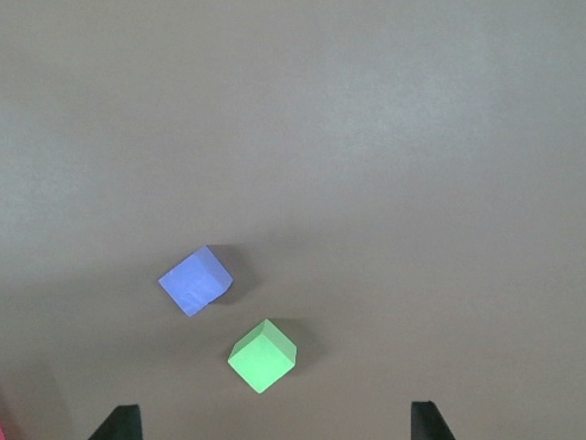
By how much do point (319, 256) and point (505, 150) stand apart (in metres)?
0.270

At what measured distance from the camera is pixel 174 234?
2.001 ft

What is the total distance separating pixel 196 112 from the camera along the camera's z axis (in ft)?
1.933

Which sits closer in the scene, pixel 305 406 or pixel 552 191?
pixel 552 191

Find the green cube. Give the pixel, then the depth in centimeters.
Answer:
(261, 355), 55.8 centimeters

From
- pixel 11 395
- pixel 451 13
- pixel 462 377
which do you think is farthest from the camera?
pixel 11 395

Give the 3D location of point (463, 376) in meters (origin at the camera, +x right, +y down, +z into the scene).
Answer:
(0.234, 0.215, 0.607)

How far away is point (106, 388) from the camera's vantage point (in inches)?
25.34

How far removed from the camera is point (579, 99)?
0.554 meters

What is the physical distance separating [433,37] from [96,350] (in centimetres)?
60.7

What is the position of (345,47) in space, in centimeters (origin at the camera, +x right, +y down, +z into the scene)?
(6.5, -21.0, 56.8)

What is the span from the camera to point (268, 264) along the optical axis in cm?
60.6

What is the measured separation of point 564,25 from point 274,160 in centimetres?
38.6

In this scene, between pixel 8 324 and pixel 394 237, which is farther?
pixel 8 324

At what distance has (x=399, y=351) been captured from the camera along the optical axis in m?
0.609

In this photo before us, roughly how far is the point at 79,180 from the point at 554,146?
0.610 metres

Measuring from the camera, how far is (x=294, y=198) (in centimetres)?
59.4

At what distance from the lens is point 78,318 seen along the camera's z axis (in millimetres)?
634
